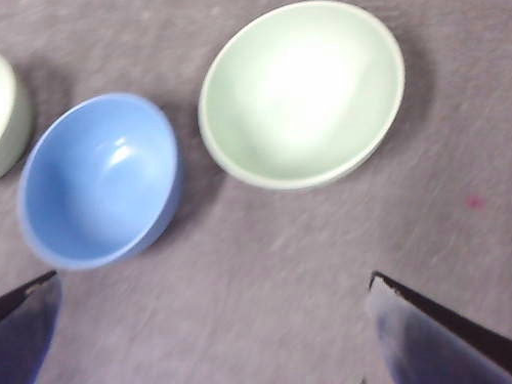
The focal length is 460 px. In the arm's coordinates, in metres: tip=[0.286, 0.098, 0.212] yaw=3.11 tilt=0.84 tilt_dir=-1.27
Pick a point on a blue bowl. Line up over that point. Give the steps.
Blue bowl: pixel (101, 177)
Spot straight below the gripper: (314, 349)
Error right in the image ≈ -0.173 m
Error up in the image ≈ 0.145 m
Image right, in the arm's axes = (cos(yaw), sin(yaw)) = (cos(3.11), sin(3.11)) = (-1.000, 0.032)
Image up, in the arm's axes = (-sin(yaw), cos(yaw)) = (-0.032, -1.000)
Move = error right × image right + error up × image up = -0.173 × (-1.000, 0.032) + 0.145 × (-0.032, -1.000) = (0.168, -0.151) m
Target = tip + move = (0.286, 0.098) + (0.168, -0.151) = (0.454, -0.053) m
Distance to move = √(0.168² + (-0.151)²) = 0.226 m
Already lined up (within 0.02 m)? 0.226 ≥ 0.02, so no
